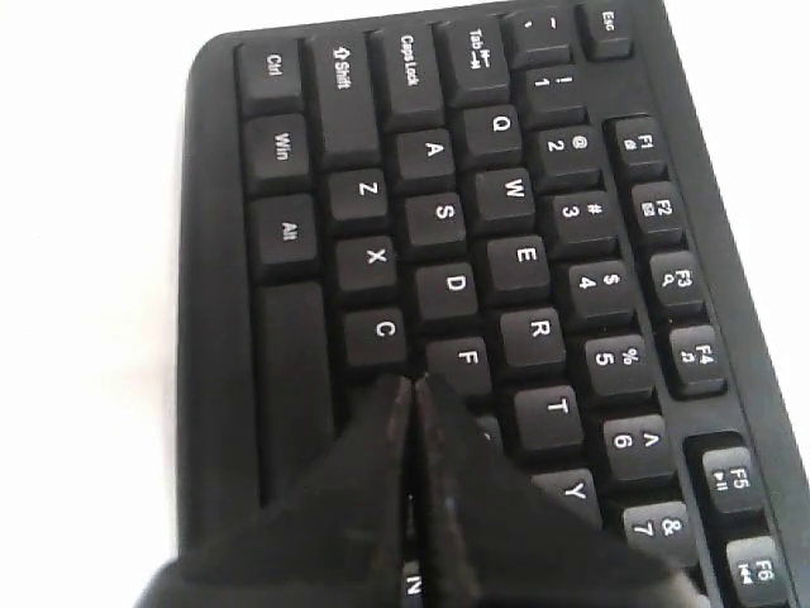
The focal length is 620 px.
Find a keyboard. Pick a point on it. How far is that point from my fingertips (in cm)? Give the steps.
Where the fingertips would meet: pixel (412, 454), depth ≈ 12.0 cm
Keyboard: pixel (506, 253), depth ≈ 15.8 cm
Ahead = object depth − fingertip depth = 15.8 − 12.0 = 3.8 cm
Right of the fingertips ≈ 2.4 cm
Down from the fingertips ≈ -4.0 cm
Total distance = √(ahead² + right² + down²) = √(3.8² + 2.4² + (-4.0)²) = 6.0 cm
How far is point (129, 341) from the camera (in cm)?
17.0
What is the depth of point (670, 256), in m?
0.157
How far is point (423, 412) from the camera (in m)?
0.099
